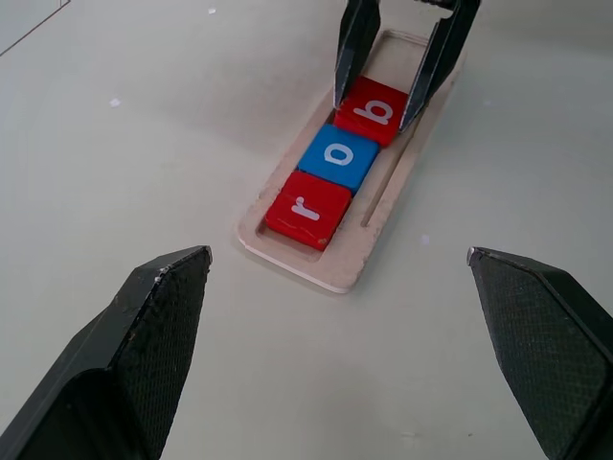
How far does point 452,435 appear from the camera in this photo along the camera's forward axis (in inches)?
5.33

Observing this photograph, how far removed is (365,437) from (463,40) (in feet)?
0.572

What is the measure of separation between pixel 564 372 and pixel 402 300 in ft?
0.317

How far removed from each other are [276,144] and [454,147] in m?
0.093

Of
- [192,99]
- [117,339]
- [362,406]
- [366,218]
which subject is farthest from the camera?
[192,99]

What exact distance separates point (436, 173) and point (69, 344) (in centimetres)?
17.2

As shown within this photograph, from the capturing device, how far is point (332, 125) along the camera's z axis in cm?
19.8

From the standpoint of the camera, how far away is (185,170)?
0.197 metres

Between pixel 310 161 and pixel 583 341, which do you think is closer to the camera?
pixel 583 341

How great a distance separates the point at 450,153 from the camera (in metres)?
0.195

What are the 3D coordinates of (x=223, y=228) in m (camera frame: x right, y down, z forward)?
(-0.039, -0.001, 0.181)

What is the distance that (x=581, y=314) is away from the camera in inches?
2.54

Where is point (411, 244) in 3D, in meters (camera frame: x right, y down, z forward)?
(0.049, 0.006, 0.174)

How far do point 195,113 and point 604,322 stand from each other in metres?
0.205

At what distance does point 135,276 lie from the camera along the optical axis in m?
0.075

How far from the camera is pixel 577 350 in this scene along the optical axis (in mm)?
63

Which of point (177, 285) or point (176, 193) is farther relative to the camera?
point (176, 193)

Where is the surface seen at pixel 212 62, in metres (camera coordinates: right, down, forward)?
(-0.057, -0.103, 0.231)

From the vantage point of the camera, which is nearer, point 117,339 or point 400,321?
point 117,339

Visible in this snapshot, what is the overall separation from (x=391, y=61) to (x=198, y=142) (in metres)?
0.122

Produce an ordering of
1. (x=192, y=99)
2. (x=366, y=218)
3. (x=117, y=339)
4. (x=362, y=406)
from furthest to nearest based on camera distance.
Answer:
1. (x=192, y=99)
2. (x=366, y=218)
3. (x=362, y=406)
4. (x=117, y=339)

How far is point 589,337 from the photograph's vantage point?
0.199ft

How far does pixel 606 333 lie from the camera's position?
2.39 inches
